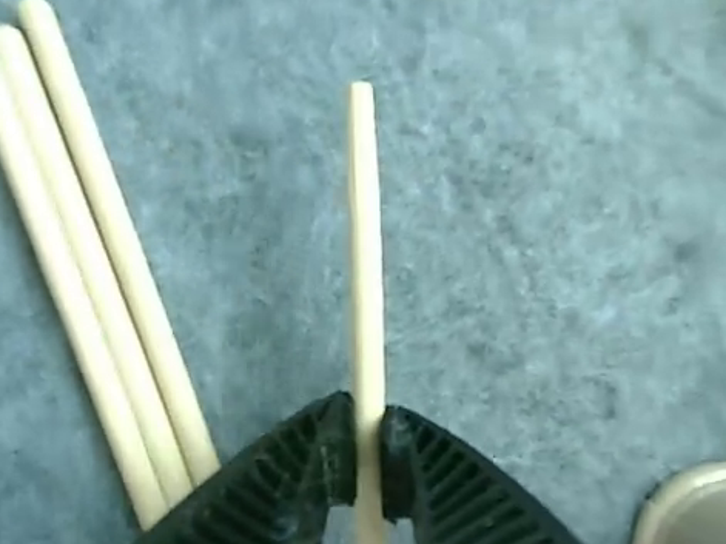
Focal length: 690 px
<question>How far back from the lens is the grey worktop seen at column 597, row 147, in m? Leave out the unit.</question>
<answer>0.147</answer>
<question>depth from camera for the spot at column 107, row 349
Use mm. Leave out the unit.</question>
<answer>132</answer>
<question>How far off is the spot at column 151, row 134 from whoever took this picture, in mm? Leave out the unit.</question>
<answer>137</answer>
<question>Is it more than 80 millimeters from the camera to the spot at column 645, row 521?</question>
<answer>yes</answer>
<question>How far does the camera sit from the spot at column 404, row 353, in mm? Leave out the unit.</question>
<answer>142</answer>
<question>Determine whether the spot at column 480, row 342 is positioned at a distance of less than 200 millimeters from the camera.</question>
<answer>yes</answer>
